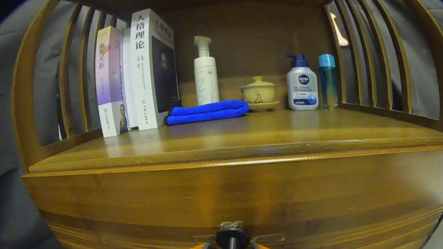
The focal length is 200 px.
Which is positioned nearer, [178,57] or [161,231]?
[161,231]

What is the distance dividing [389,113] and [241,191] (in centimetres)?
30.7

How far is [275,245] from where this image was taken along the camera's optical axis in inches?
5.07

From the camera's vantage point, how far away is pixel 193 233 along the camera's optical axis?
0.14 m

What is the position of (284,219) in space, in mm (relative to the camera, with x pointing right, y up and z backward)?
(47, -79, -127)

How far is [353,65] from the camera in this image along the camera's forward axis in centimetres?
34.8

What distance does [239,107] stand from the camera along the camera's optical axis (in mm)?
326

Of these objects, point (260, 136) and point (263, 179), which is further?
point (260, 136)

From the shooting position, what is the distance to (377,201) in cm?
11.6

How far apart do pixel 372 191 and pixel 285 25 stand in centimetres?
48.9

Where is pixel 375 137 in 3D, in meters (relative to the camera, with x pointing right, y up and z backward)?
(0.131, -0.004, -0.134)

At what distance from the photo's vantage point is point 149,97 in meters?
0.30

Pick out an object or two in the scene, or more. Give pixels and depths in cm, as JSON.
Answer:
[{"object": "slim teal bottle", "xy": [327, 80], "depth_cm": 36.7}, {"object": "small lidded ceramic cup", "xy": [259, 93], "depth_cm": 37.7}, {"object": "countertop", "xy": [243, 142], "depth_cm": 14.6}, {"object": "white lotion bottle", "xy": [303, 85], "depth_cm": 37.0}, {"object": "white pump bottle", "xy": [205, 72], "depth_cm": 37.0}, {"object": "folded blue cloth", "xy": [207, 111], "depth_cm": 32.1}]

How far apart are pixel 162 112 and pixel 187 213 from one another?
0.24 m

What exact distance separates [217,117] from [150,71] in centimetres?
14.2

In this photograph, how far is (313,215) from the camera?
0.12 m

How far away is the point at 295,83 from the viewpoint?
0.38 meters
